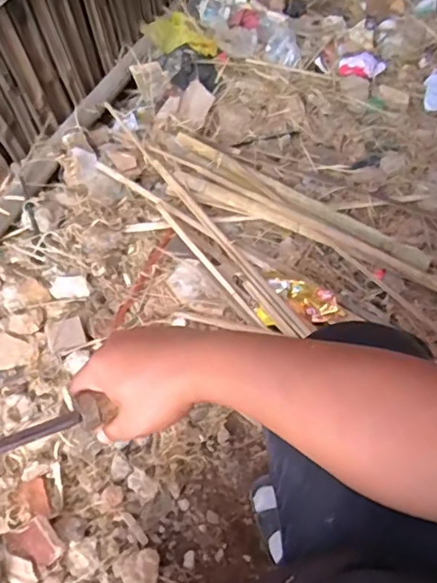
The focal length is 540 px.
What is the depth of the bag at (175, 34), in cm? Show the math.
Edge pixels: (166, 14), (211, 57)
Actual size ≈ 15.2 cm
Size in pixels = √((211 − 166)² + (57 − 14)²) = 62 px
Distance = focal length × actual size / size in pixels = 540 × 15.2 / 62 = 132.4 cm
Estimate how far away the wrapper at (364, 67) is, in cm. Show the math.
Edge pixels: (338, 62), (385, 68)
Actual size ≈ 11.1 cm
Size in pixels = √((385 − 338)² + (68 − 62)²) = 47 px
Distance = focal length × actual size / size in pixels = 540 × 11.1 / 47 = 127.5 cm
